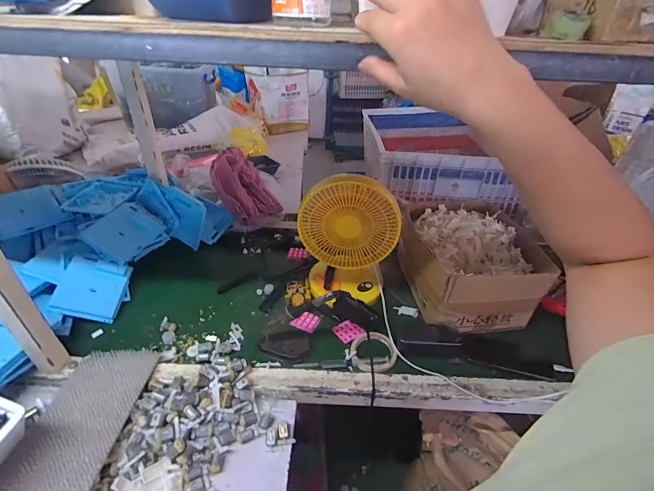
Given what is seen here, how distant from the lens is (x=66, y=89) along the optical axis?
156.4cm

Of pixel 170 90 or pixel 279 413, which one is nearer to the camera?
pixel 279 413

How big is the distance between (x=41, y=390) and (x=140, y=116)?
0.678m

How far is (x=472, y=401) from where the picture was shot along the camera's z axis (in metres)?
0.644

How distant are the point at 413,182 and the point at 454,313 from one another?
2.366 feet

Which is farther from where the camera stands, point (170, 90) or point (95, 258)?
point (170, 90)

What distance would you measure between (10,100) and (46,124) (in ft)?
0.508

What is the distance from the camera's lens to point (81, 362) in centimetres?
68.3

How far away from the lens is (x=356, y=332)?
30.10 inches

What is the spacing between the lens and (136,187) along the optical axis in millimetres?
1015

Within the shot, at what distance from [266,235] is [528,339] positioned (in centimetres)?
75.5

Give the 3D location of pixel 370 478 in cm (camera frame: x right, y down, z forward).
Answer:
(14.7, 78.2, 114.1)

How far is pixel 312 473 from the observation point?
0.948 meters

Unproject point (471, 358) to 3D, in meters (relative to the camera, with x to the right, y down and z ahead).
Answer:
(0.305, 0.240, 0.721)

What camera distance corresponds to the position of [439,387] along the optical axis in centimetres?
66.3

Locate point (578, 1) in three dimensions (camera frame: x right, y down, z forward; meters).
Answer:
(0.255, -0.248, 0.345)

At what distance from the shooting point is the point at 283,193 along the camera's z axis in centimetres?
123.0

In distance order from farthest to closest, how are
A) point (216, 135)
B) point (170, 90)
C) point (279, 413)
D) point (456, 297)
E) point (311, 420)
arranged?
point (170, 90)
point (216, 135)
point (311, 420)
point (456, 297)
point (279, 413)

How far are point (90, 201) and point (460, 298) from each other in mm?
983

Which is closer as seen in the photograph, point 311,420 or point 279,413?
point 279,413

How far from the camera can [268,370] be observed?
67.8cm

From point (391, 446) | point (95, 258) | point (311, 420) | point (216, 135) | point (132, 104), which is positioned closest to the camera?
point (95, 258)

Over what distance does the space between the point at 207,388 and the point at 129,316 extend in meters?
0.323
